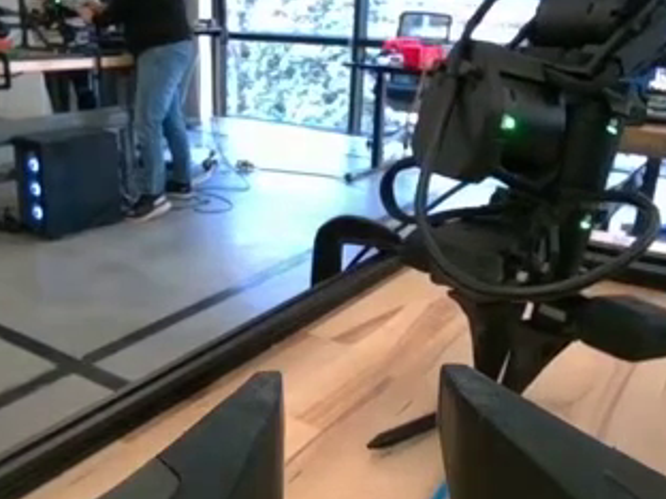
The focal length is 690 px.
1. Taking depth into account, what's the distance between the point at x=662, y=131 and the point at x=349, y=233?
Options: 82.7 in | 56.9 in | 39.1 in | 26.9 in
56.9 in
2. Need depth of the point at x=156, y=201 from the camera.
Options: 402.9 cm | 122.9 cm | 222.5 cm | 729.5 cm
402.9 cm
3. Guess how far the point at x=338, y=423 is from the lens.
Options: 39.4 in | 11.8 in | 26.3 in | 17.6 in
17.6 in
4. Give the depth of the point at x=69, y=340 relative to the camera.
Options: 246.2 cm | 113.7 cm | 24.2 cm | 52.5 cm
246.2 cm
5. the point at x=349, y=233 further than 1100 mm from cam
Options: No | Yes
No
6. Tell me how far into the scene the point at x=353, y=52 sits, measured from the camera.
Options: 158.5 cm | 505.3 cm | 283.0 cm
505.3 cm
